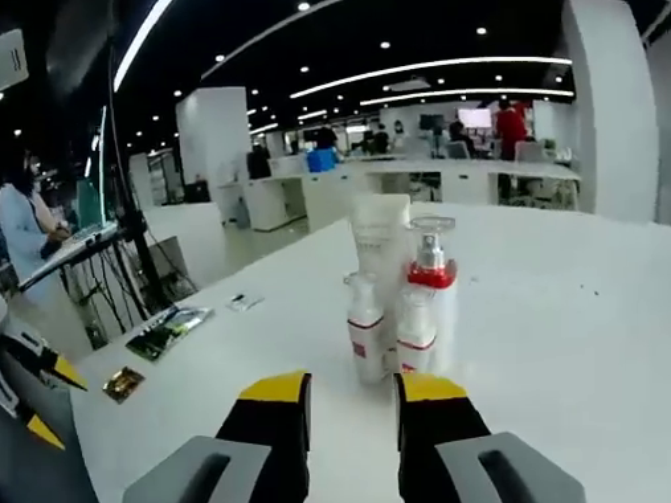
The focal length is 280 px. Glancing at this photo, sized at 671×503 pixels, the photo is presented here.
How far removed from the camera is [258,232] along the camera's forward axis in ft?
12.351

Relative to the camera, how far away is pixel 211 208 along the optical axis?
6.349 feet

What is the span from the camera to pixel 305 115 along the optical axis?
16.568 feet

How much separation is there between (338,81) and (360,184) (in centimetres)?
332.2

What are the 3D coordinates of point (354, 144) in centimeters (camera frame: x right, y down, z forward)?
(32.9, -198.9, 495.5)

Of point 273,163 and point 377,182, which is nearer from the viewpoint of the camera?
point 377,182

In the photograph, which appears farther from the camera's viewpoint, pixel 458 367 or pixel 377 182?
pixel 377 182

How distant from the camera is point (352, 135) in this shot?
495.2 cm

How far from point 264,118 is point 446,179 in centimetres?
424.7

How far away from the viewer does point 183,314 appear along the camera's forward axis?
1.474 ft

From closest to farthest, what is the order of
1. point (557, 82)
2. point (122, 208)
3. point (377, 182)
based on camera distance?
point (122, 208), point (377, 182), point (557, 82)

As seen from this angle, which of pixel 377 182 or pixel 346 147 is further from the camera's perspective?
pixel 346 147

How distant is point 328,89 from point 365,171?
3301 millimetres

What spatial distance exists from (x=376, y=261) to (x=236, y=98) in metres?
5.007

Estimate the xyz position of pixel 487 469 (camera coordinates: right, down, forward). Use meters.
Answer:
(0.036, 0.054, 0.045)

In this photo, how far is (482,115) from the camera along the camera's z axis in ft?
12.943

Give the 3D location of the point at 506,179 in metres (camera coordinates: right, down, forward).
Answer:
(2.390, -1.025, 3.323)

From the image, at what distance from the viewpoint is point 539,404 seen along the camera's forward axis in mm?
181

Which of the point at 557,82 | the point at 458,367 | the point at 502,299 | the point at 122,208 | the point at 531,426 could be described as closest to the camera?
the point at 531,426

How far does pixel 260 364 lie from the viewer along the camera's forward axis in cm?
31.6

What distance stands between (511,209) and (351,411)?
841mm

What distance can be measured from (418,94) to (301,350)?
554.1cm

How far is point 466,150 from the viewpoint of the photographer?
3328 millimetres
